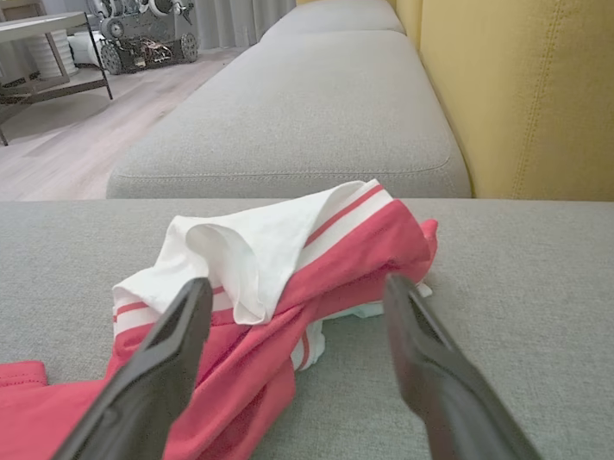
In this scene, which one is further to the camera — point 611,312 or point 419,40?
point 419,40

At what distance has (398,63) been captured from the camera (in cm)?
102.2

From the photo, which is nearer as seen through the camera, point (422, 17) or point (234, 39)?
point (422, 17)

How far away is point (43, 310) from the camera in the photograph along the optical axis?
304mm

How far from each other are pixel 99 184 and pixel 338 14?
4.214 ft

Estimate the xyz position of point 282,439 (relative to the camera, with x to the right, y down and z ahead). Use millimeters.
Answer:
(-12, 107, 209)

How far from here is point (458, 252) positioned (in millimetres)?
336

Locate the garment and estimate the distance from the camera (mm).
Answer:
(342, 255), 218 mm

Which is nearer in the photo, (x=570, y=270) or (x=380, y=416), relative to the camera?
(x=380, y=416)

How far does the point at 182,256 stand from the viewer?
0.219 metres

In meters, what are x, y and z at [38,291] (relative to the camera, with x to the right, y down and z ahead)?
(-0.214, 0.049, 0.326)

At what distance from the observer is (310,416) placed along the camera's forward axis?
0.718 ft

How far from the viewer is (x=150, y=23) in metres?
3.138

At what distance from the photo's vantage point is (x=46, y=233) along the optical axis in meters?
0.419

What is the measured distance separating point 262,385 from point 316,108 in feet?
1.970

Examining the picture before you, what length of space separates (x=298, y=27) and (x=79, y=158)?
1.010 metres

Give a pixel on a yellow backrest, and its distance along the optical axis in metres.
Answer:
[601, 40], 0.425 metres

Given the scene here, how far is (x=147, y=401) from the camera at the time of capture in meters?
0.071

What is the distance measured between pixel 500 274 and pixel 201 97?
29.50 inches
